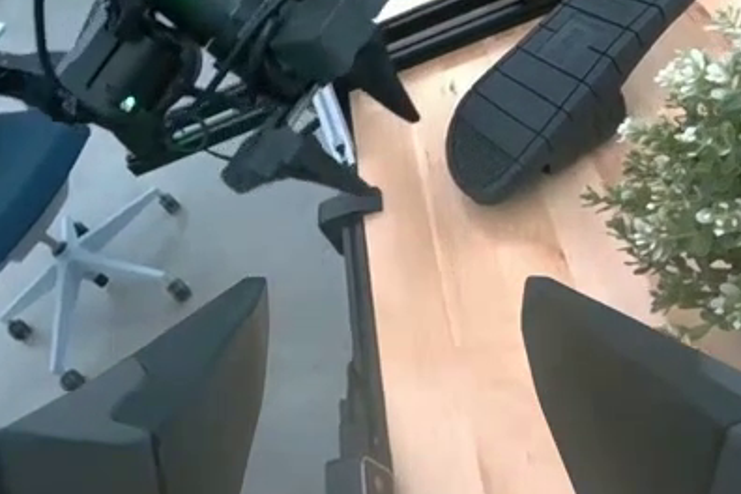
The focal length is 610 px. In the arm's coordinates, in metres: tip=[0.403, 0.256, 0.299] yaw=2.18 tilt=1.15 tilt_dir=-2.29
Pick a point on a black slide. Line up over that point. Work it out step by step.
Black slide: pixel (541, 111)
Spot straight below the gripper: below the image
Gap right in the image ≈ 0.026 m
Gap up in the image ≈ 0.282 m
Image right, in the arm's axes = (cos(yaw), sin(yaw)) = (cos(2.18), sin(2.18)) = (-0.572, 0.820)
Image up, in the arm's axes = (-sin(yaw), cos(yaw)) = (-0.820, -0.572)
Move = gap right × image right + gap up × image up = 0.026 × (-0.572, 0.820) + 0.282 × (-0.820, -0.572) = (-0.246, -0.140) m
Target = tip + move = (0.403, 0.256) + (-0.246, -0.140) = (0.157, 0.116) m
Length of the move = √((-0.246)² + (-0.140)²) = 0.283 m
Lined up before the move (within 0.02 m)? 0.283 ≥ 0.02, so no
